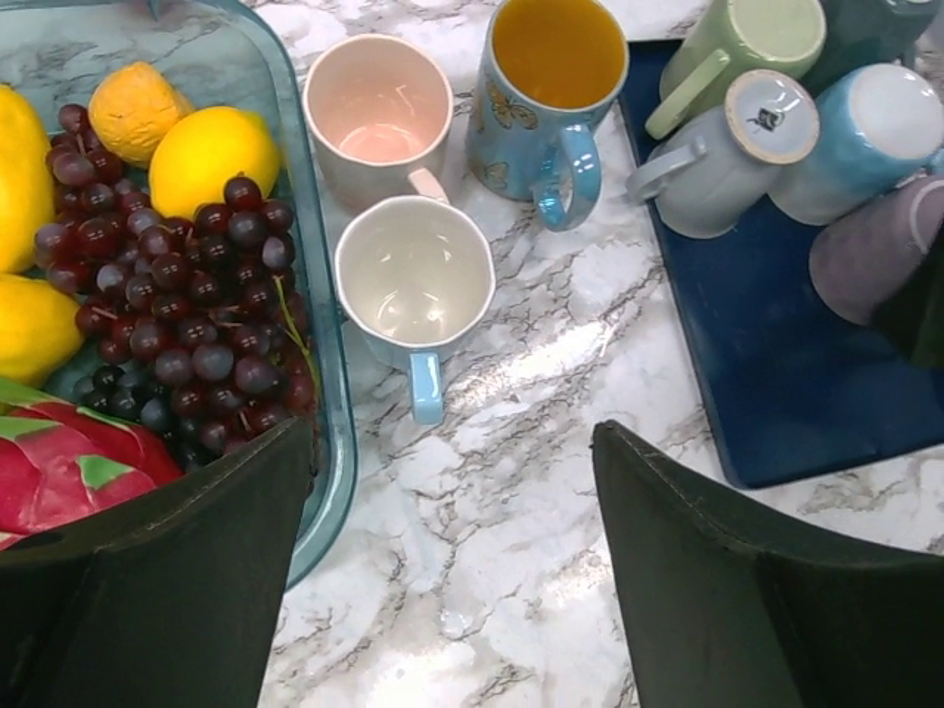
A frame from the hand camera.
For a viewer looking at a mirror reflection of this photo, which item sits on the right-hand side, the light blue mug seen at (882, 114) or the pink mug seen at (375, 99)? the pink mug
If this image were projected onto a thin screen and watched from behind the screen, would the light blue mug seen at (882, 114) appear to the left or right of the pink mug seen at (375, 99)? left
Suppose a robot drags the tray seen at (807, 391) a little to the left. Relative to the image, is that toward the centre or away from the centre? toward the centre
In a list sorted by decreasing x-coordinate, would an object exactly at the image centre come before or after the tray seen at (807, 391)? after
